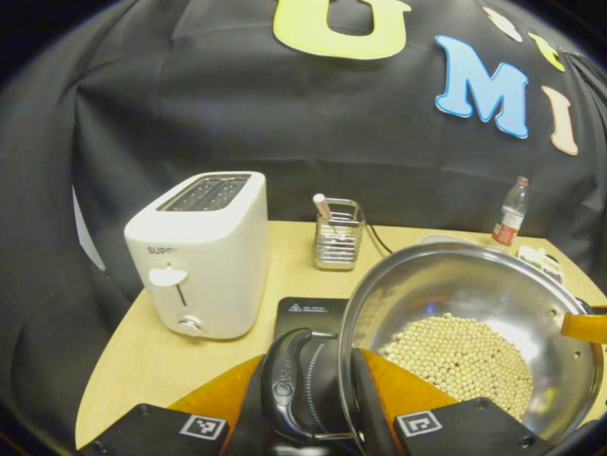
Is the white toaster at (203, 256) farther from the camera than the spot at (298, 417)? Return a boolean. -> true
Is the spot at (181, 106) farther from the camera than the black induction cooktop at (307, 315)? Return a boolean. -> true
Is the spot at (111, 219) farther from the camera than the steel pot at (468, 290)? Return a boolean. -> true
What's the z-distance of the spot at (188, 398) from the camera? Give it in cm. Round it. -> It's 7cm away.
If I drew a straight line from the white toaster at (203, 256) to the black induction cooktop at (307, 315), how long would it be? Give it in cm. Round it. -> Approximately 14cm.
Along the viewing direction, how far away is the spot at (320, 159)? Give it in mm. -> Approximately 540mm.
